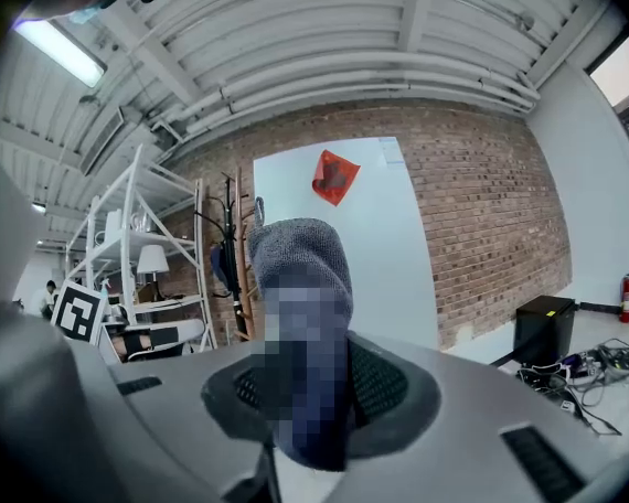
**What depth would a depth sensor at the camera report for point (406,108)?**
108.8 centimetres

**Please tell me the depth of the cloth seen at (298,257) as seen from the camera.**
10.1 centimetres

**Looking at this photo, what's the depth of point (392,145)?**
48.6 centimetres

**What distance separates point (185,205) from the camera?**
130.1 centimetres

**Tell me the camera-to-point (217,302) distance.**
120.4 centimetres

